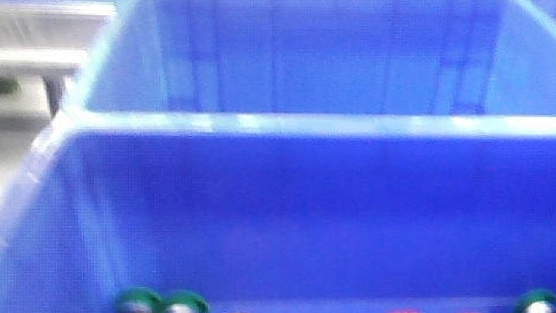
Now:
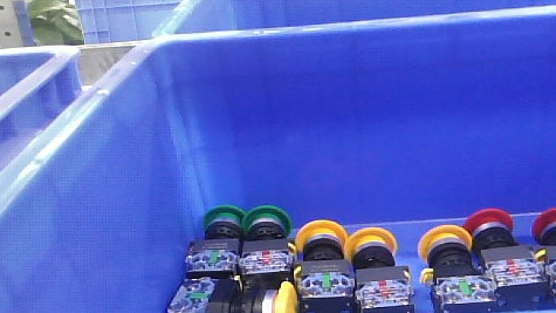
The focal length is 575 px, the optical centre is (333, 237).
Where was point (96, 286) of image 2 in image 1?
out of view
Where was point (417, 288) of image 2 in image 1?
out of view
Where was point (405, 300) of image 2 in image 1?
out of view
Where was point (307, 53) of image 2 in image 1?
[233, 152]
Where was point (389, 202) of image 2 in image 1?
[309, 285]
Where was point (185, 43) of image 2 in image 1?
[99, 134]
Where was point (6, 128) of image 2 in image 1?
out of view
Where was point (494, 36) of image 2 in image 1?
[423, 151]
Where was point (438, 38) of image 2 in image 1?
[368, 148]
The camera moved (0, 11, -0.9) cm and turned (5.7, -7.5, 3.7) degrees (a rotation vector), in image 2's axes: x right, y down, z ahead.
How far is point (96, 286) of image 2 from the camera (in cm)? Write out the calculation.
Match in image 1: out of view, so can't triangulate
Estimated depth ≈ 26.7 cm
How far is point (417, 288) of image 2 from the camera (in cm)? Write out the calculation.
Match in image 1: out of view, so can't triangulate
Estimated depth ≈ 40.0 cm
